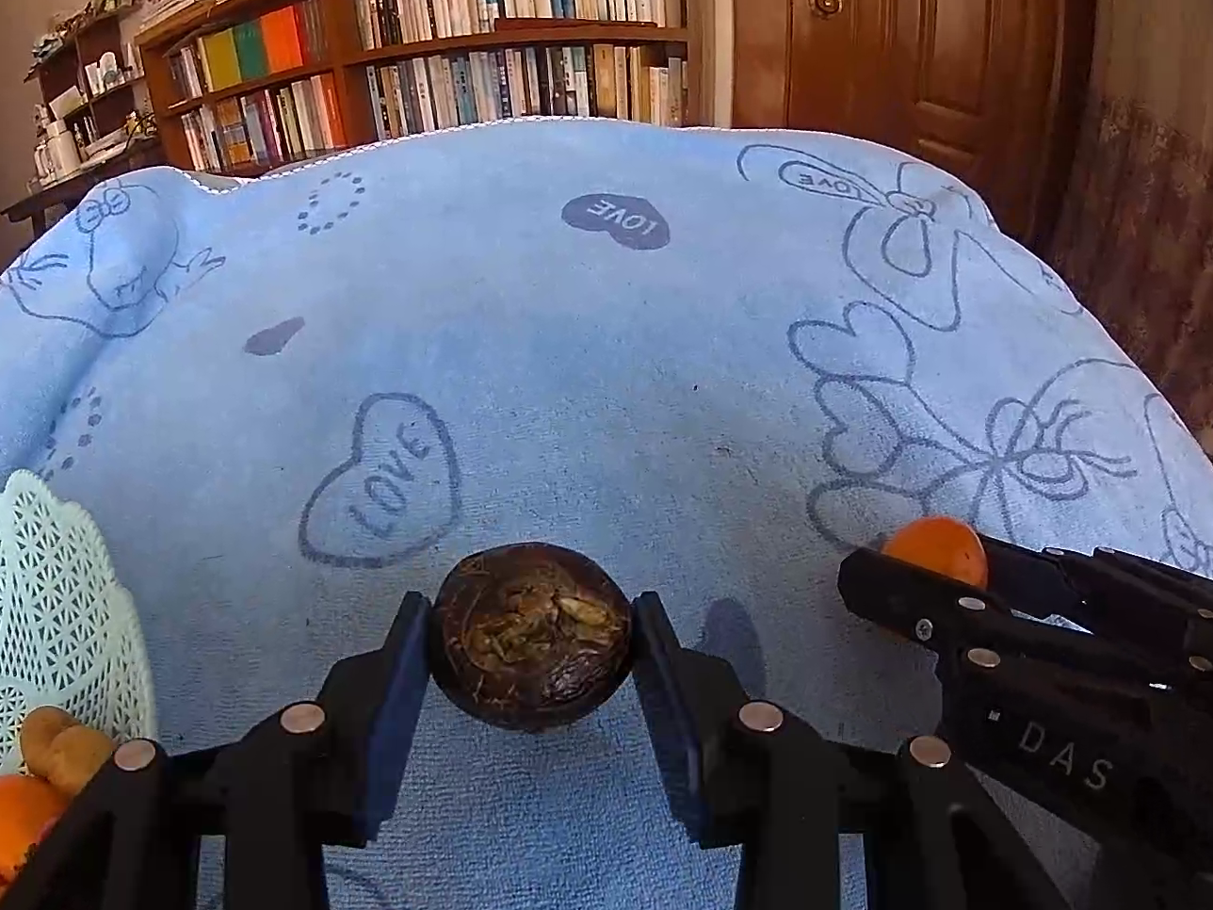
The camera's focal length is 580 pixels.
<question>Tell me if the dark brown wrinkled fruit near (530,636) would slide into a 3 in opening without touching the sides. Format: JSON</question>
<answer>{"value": true}</answer>
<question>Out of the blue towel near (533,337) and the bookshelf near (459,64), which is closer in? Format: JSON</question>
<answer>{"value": "blue towel"}</answer>
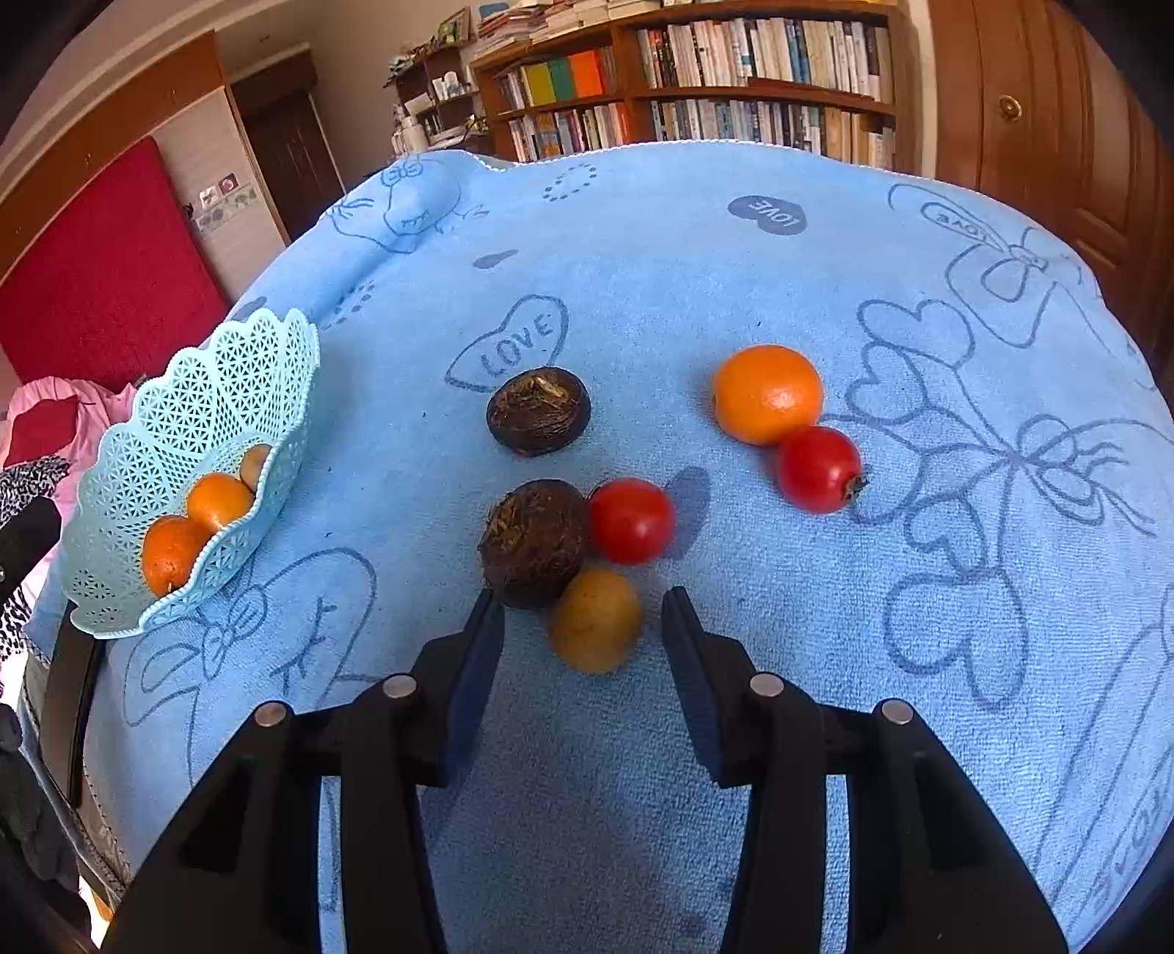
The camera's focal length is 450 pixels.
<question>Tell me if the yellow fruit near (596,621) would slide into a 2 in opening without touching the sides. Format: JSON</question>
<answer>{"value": true}</answer>
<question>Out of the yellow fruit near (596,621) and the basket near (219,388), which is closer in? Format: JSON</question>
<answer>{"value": "yellow fruit"}</answer>
